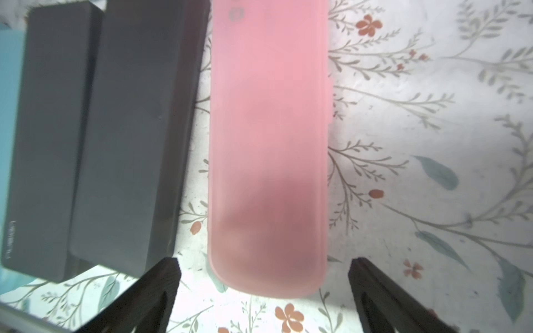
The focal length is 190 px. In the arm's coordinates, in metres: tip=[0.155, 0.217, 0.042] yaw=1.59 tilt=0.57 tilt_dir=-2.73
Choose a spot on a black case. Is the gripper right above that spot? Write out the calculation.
Black case: at (134, 161)
Spot straight below the gripper: (276, 246)
Gap right in the picture ≈ -0.093 m
Gap up in the picture ≈ 0.054 m
Picture right, in the arm's axes = (cos(yaw), sin(yaw)) = (cos(1.59), sin(1.59)) = (-0.019, 1.000)
Picture up, in the arm's axes = (-sin(yaw), cos(yaw)) = (-1.000, -0.019)
Move = gap right × picture right + gap up × picture up = -0.093 × (-0.019, 1.000) + 0.054 × (-1.000, -0.019) = (-0.052, -0.094) m
Goal = tip + move = (0.155, 0.217) + (-0.052, -0.094) = (0.103, 0.123) m
Length of the move = √((-0.052)² + (-0.094)²) = 0.107 m
Lined up (within 0.02 m)? 0.107 ≥ 0.02, so no
